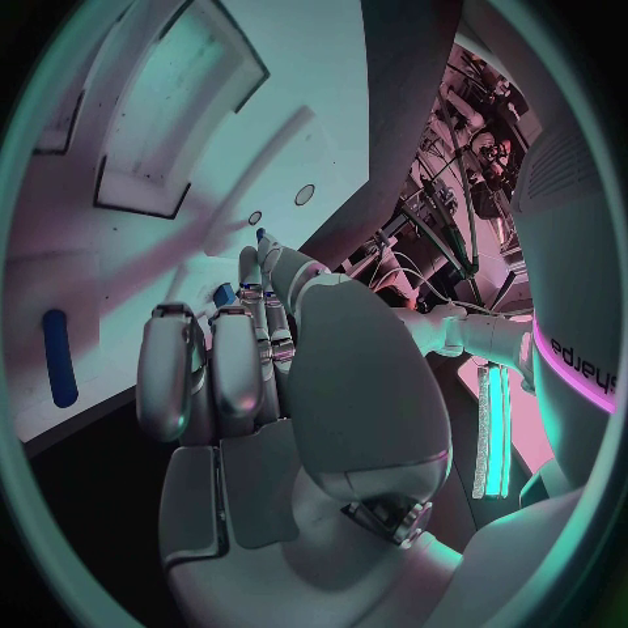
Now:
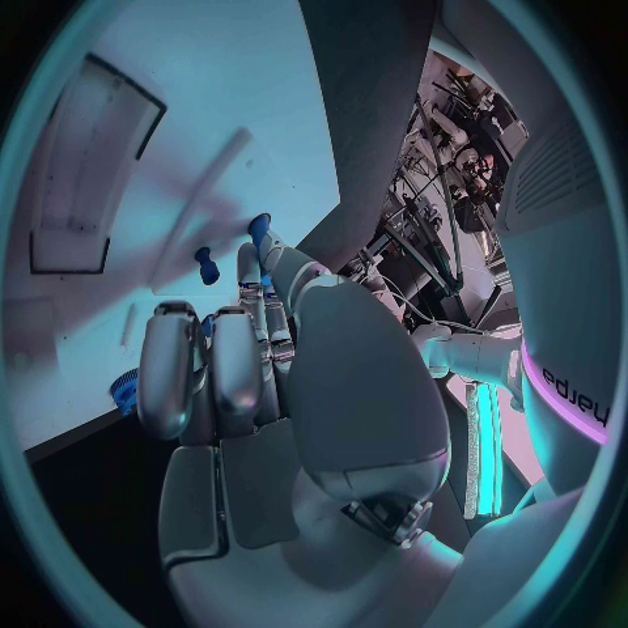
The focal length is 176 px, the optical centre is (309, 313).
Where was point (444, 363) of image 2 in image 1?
[459, 341]
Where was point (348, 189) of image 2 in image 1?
[375, 168]
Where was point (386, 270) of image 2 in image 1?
[404, 248]
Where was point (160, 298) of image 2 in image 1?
[209, 261]
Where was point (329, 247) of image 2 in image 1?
[352, 225]
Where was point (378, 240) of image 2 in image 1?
[395, 220]
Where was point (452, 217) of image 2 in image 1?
[469, 202]
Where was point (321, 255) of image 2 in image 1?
[344, 233]
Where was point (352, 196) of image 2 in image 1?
[377, 176]
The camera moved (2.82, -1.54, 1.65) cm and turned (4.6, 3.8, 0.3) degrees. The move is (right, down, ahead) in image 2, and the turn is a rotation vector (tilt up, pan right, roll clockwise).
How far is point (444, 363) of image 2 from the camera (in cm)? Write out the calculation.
Match in image 1: (459, 341)
Lens distortion: too large to triangulate
Depth by eye ≈ 37.1 cm
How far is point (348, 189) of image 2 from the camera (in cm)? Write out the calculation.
Match in image 1: (375, 168)
Lens distortion: too large to triangulate
Depth by eye ≈ 21.3 cm
